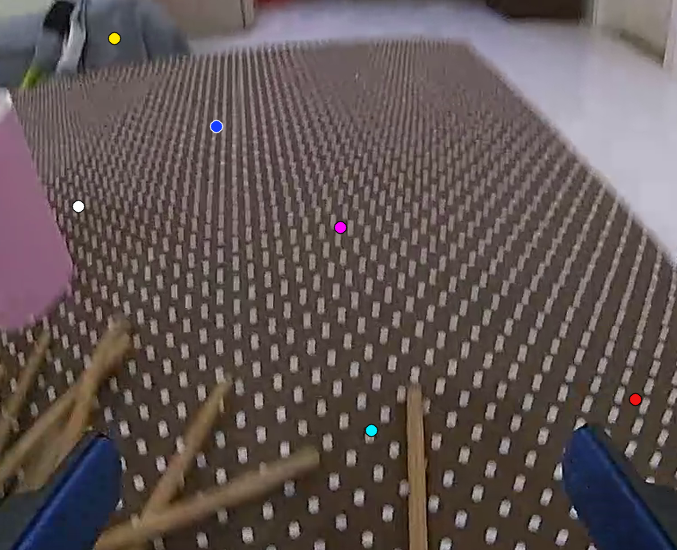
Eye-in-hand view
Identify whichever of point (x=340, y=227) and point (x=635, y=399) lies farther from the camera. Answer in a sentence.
It's point (x=340, y=227).
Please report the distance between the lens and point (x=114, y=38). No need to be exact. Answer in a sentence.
The camera is 69 cm from point (x=114, y=38).
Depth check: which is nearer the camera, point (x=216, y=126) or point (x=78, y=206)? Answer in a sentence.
That would be point (x=78, y=206).
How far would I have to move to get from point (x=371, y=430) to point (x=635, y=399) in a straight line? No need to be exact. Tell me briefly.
Straight line: 12 cm.
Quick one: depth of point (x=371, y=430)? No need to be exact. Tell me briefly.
Close to 22 cm.
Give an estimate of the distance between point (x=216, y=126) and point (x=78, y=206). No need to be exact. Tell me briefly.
approx 14 cm
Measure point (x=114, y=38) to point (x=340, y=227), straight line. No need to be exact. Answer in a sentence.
I'd say 57 cm.
